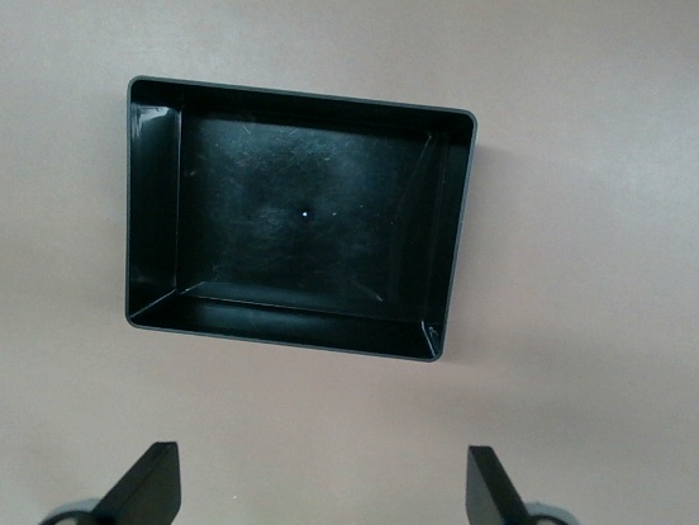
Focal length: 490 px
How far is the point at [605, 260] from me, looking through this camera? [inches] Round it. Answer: 22 inches
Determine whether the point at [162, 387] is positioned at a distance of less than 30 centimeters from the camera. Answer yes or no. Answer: no
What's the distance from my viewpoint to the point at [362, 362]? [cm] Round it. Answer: 59 centimeters
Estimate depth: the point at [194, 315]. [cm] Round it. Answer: 52 centimeters
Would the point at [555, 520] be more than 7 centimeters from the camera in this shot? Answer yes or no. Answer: yes
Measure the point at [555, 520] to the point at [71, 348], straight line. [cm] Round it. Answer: 64 centimeters
